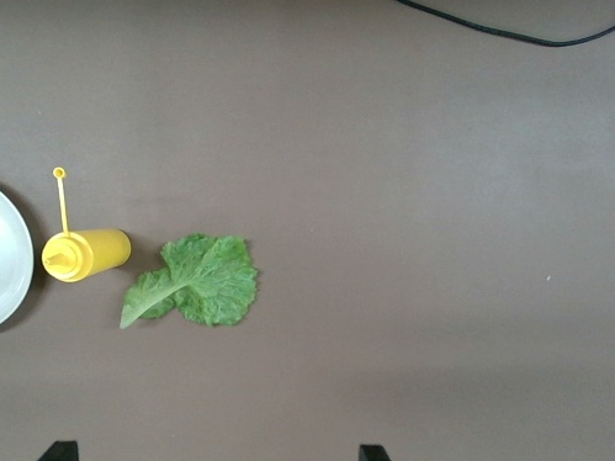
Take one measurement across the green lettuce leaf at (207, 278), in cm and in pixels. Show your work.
True span ≈ 14.2 cm
Endpoints: (137, 280), (255, 278)
Span in the image = sqrt((255 - 137)^2 + (280 - 278)^2) = 118 px
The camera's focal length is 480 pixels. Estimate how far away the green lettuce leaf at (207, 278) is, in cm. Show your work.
Depth = focal length * true span / span in the image = 480 * 14.2 / 118 = 57.8 cm
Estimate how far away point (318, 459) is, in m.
0.614
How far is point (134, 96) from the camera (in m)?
0.561
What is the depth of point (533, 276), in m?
0.581
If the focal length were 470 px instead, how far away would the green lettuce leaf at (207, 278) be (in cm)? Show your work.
Depth = focal length * true span / span in the image = 470 * 14.2 / 118 = 56.6 cm
